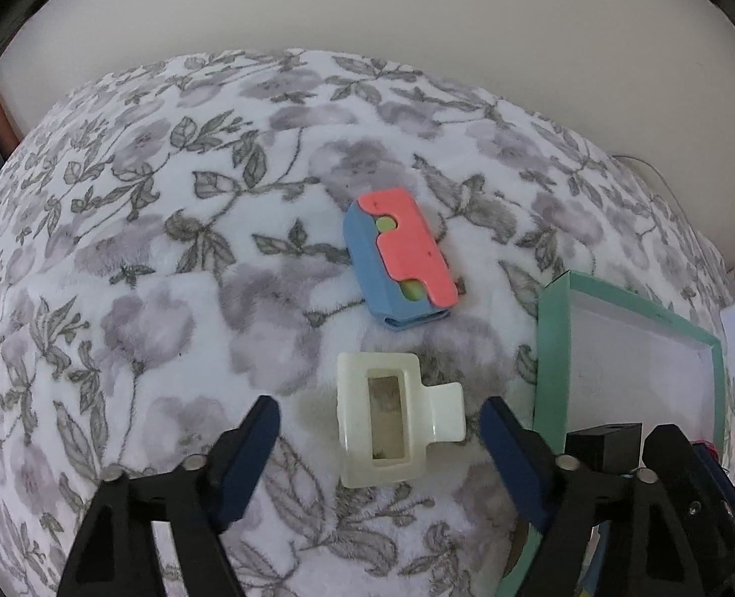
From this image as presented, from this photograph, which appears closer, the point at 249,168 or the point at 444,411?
the point at 444,411

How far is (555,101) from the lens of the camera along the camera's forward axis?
0.250 meters

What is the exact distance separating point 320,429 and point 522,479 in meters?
0.087

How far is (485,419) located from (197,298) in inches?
5.71

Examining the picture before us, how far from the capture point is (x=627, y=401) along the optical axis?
138mm

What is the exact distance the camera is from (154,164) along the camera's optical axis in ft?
0.593

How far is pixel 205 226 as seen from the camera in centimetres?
15.6

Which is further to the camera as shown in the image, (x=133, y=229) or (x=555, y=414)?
(x=133, y=229)

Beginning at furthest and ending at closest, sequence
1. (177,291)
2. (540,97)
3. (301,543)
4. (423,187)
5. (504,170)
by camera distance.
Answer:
(540,97) → (504,170) → (423,187) → (177,291) → (301,543)

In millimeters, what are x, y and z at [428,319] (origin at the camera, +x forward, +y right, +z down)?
(148, 29, 10)

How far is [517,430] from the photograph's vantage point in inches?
3.27

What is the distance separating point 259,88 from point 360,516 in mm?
324

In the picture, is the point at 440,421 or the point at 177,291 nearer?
the point at 440,421

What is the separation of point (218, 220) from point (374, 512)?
0.559ft

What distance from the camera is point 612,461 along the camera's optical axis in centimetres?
9.8

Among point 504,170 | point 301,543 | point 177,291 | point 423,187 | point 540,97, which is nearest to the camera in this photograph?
point 301,543

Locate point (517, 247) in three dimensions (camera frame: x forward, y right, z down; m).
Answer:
(0.173, 0.092, -0.032)

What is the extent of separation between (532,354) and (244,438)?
5.71 inches

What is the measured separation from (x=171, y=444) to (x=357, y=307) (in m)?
0.116

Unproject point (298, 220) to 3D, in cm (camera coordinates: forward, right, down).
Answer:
(16.3, -3.8, -4.3)

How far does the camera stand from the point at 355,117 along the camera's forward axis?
0.680 feet

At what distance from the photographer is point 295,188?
17.1cm

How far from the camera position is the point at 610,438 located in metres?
0.101
